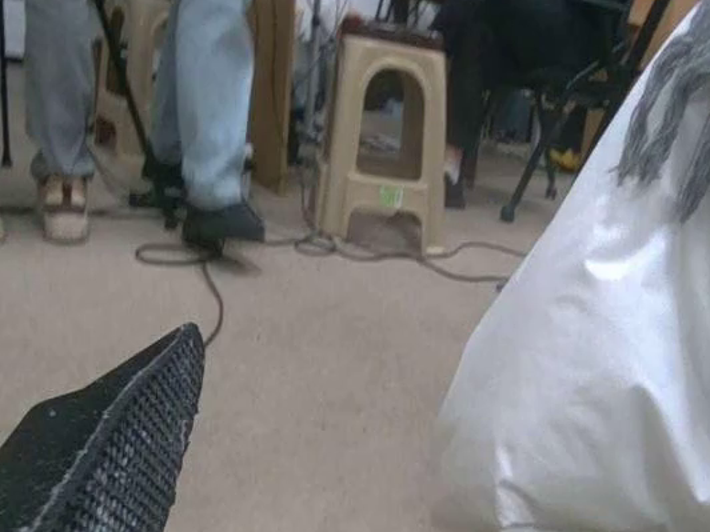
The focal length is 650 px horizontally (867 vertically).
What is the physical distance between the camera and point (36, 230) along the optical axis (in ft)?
4.700

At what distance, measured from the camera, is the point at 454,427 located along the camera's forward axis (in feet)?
1.762

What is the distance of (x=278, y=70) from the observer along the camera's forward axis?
2001 millimetres

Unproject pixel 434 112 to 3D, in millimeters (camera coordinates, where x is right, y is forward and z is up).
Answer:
(216, 1748, 305)

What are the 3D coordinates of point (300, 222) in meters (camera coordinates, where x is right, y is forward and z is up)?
(-0.141, 1.805, 0.087)

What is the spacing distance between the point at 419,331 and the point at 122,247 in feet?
2.100

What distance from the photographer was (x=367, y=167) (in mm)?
1794

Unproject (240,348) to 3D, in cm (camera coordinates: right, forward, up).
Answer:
(-19.0, 112.5, -10.7)

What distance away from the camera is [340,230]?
174.3 cm

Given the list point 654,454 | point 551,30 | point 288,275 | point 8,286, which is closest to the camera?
point 654,454

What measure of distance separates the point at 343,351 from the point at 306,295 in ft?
0.728

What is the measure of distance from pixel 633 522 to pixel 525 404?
100 mm

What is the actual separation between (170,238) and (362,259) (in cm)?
44.2

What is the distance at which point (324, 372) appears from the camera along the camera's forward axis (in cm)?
108.7

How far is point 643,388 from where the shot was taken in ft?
1.418

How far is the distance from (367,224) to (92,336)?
0.931 meters

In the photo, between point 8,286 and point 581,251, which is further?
point 8,286

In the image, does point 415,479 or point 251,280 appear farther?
point 251,280

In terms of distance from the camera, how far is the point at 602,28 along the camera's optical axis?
7.283 feet

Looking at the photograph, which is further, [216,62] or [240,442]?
[216,62]

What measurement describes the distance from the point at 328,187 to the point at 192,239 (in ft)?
1.303

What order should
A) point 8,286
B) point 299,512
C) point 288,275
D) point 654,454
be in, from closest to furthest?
point 654,454 < point 299,512 < point 8,286 < point 288,275

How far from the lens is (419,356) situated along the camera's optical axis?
1.181 m
